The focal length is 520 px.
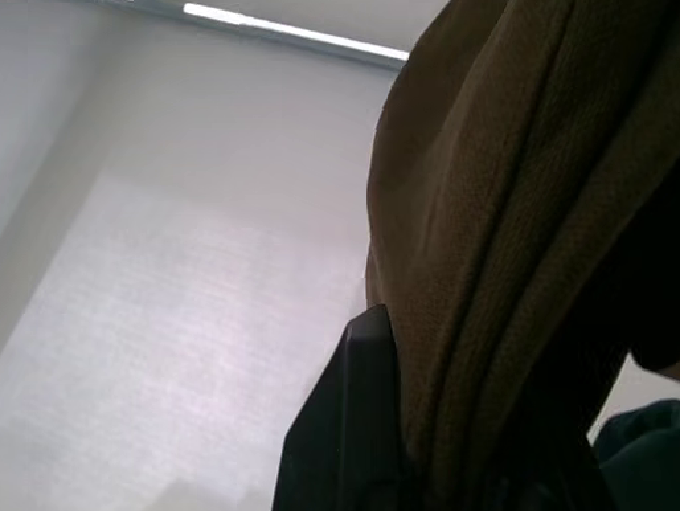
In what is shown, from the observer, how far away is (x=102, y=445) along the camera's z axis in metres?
0.690

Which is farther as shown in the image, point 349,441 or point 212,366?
point 212,366

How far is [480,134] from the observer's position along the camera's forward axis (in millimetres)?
66

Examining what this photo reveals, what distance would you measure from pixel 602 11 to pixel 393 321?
0.046m

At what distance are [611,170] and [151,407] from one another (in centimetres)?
74.1

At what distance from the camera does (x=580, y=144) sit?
0.193ft

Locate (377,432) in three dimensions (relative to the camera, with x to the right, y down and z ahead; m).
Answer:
(0.004, 0.020, 0.059)

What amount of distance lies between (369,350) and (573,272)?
0.028 metres

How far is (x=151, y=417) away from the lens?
2.304ft

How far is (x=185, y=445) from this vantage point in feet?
2.252

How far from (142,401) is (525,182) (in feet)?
2.434

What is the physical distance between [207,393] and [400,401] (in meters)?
0.694

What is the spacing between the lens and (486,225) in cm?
6.1

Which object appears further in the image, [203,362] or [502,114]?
[203,362]

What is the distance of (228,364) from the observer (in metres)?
0.725

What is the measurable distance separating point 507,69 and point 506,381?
0.038 metres

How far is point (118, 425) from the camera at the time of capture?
0.699 meters

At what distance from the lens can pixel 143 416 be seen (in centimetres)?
70.3

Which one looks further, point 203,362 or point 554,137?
point 203,362

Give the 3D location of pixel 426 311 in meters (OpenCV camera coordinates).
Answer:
(0.011, 0.007, 0.066)

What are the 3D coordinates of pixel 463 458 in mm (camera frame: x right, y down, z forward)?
(15, 25, 61)
